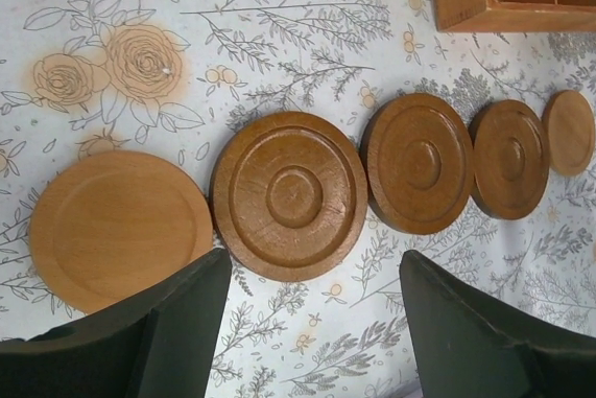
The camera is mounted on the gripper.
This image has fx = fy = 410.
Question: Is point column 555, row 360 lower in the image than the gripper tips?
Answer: Yes

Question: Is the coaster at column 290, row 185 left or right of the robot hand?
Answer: Left

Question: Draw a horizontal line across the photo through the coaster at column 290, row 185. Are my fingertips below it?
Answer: Yes

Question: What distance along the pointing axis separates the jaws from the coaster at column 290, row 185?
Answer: 9.7 cm

